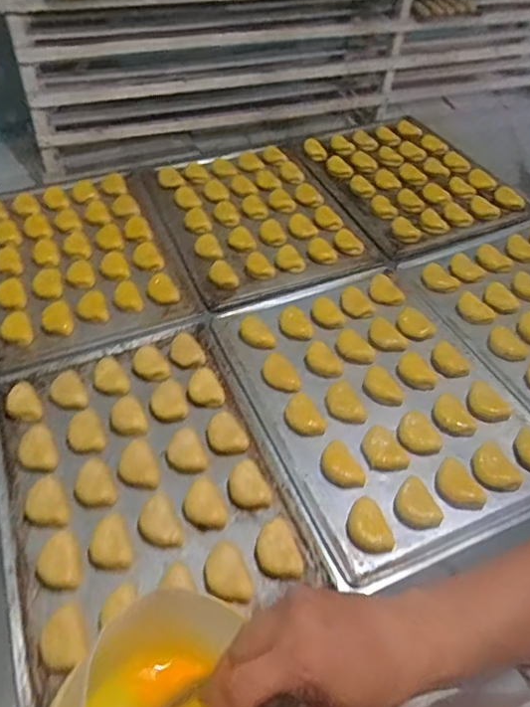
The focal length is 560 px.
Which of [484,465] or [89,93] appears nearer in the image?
[484,465]

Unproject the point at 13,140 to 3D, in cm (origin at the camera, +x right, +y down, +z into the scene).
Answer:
(-104.0, -87.9, 229.2)

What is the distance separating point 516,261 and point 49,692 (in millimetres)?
912

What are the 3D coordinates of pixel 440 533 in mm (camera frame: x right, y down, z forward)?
(200, 206, 643)

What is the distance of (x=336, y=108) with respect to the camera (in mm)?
2630

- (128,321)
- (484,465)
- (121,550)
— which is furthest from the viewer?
(128,321)

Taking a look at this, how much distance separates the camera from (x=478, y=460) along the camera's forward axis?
691 mm

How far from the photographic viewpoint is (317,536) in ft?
2.104

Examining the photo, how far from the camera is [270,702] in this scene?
12.69 inches

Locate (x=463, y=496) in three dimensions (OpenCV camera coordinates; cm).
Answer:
(23.4, 16.8, 66.2)

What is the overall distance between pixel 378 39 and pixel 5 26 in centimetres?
140.6

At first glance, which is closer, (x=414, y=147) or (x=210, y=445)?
(x=210, y=445)

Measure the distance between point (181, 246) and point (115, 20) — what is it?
1.369 metres

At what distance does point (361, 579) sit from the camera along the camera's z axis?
61.3 cm

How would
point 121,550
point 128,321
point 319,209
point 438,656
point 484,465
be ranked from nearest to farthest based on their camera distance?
point 438,656
point 121,550
point 484,465
point 128,321
point 319,209

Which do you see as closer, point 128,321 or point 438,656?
point 438,656

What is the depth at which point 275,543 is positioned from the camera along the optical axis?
61.5cm

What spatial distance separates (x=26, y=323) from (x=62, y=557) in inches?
15.07

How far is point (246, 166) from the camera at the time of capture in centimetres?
116.8

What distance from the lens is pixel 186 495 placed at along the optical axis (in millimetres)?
670

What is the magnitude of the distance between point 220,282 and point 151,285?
11.6 centimetres

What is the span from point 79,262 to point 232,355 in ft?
1.081

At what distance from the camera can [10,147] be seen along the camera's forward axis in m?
2.321
